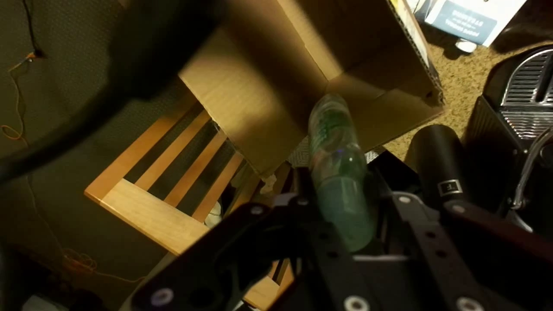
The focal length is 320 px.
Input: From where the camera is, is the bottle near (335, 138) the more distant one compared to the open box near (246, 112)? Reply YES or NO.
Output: NO
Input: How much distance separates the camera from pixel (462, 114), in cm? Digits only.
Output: 52.5
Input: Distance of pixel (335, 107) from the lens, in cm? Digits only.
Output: 21.2
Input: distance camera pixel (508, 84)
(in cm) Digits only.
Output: 43.4
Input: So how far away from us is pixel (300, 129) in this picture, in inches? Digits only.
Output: 16.2
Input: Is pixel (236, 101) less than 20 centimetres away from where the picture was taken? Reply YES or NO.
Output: NO
